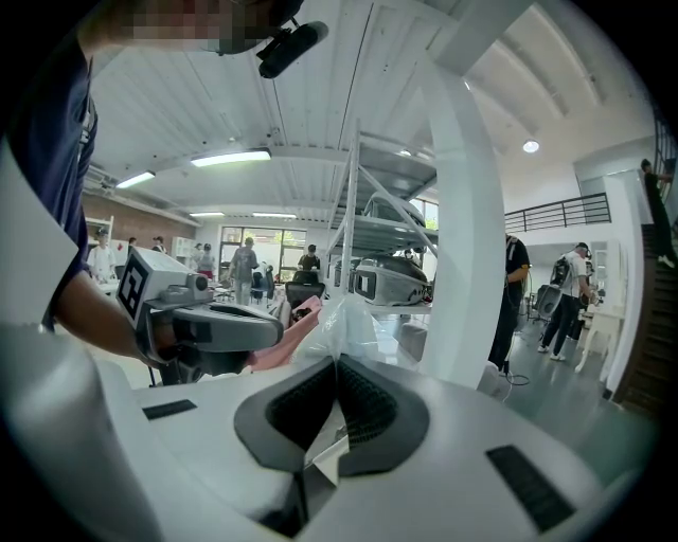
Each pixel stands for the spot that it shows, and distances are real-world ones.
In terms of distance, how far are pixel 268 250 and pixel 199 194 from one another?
227.5cm

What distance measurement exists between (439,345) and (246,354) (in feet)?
2.453

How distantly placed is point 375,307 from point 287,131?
216.5cm

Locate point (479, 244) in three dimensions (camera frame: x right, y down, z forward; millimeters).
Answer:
(518, -111, 483)

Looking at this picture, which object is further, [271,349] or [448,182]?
[271,349]

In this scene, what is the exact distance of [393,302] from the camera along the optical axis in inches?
29.66

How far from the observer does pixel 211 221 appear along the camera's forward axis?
12.589 ft

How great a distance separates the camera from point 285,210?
3691mm

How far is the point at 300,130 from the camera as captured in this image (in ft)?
4.903

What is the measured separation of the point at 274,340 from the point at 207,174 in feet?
12.197

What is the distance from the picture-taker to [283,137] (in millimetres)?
1574

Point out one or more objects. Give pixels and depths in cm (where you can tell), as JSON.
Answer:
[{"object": "bag", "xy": [344, 317]}, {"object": "white post", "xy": [468, 245], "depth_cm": 50.8}]

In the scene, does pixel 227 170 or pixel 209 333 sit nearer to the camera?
pixel 209 333

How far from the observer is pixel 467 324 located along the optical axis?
1.626 ft

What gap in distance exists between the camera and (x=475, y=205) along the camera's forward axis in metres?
0.476

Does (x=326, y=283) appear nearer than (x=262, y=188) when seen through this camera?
Yes

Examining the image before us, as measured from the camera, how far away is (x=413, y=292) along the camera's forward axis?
80.4 cm

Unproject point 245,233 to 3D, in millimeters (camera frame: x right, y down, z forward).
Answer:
(-2665, -1128, 4024)
